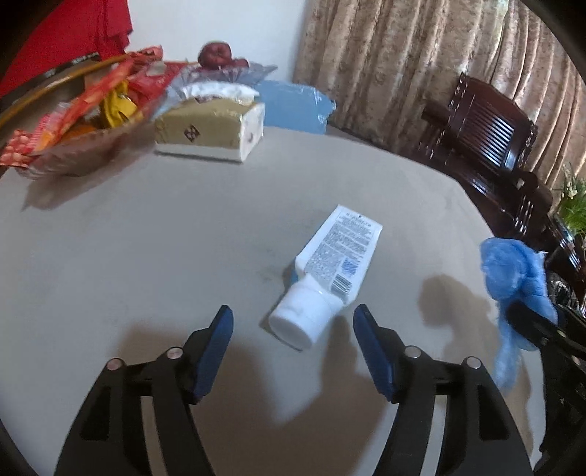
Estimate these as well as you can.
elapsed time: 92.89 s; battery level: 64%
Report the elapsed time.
The elapsed time is 92.89 s.
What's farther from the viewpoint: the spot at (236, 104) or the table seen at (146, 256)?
The spot at (236, 104).
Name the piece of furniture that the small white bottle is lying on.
The table
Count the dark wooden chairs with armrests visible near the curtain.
One
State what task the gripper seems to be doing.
Picking up the white bottle
